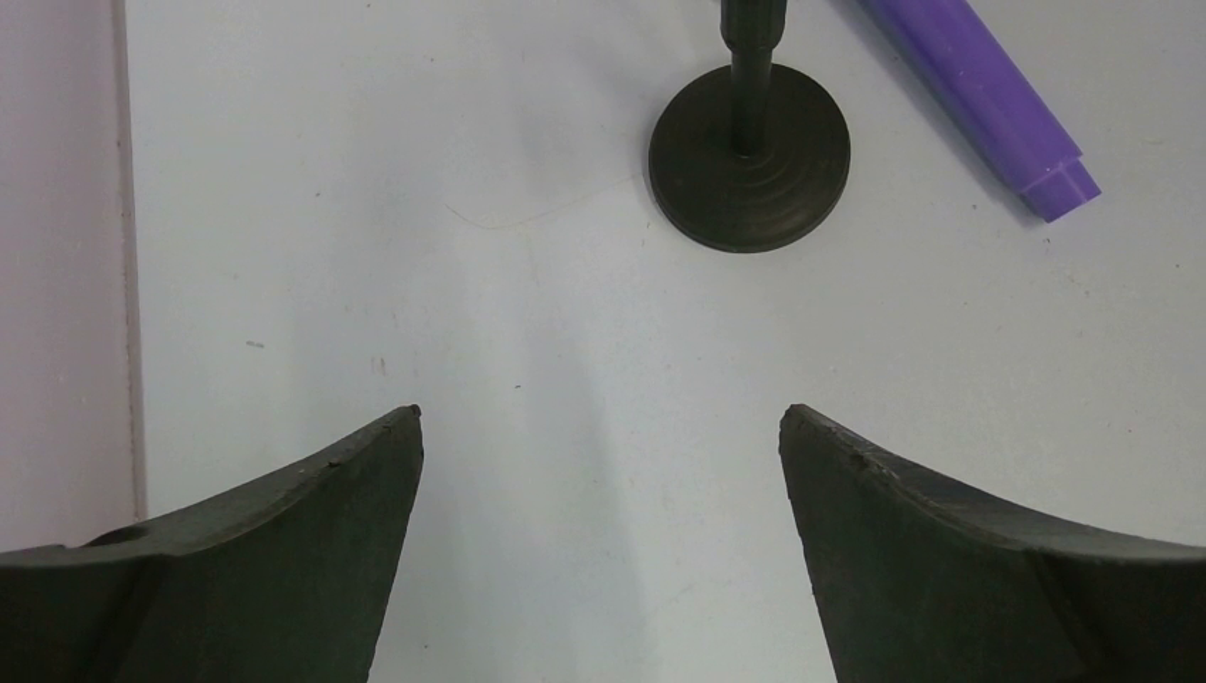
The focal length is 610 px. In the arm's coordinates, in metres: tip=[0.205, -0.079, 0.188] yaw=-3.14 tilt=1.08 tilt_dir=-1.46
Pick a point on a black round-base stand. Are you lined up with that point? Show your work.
Black round-base stand: pixel (751, 135)
Going straight down, the gripper lands at: (675, 446)
Gap right in the picture ≈ 0.046 m
Gap up in the picture ≈ 0.152 m
Picture right, in the arm's axes = (cos(yaw), sin(yaw)) = (cos(-3.14), sin(-3.14)) = (-1.000, -0.002)
Picture up, in the arm's axes = (-sin(yaw), cos(yaw)) = (0.002, -1.000)
Move = gap right × picture right + gap up × picture up = 0.046 × (-1.000, -0.002) + 0.152 × (0.002, -1.000) = (-0.046, -0.152) m
Goal = tip + move = (0.205, -0.079) + (-0.046, -0.152) = (0.159, -0.231) m
Distance to move = √((-0.046)² + (-0.152)²) = 0.159 m
Lined up (within 0.02 m)? 0.159 ≥ 0.02, so no
